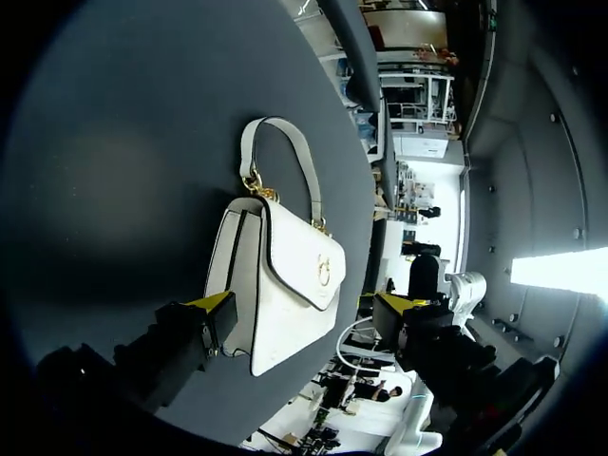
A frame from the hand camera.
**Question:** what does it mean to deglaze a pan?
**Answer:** Loosening the browned bits with liquid

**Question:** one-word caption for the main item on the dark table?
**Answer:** Handbag

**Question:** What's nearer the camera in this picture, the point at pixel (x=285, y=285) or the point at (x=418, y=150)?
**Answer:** The point at pixel (x=285, y=285)

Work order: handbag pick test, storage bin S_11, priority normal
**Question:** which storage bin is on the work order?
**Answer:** S_11

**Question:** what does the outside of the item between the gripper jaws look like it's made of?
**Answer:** It looks like smooth leather or faux leather.

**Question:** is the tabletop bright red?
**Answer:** No, it's dark grey.

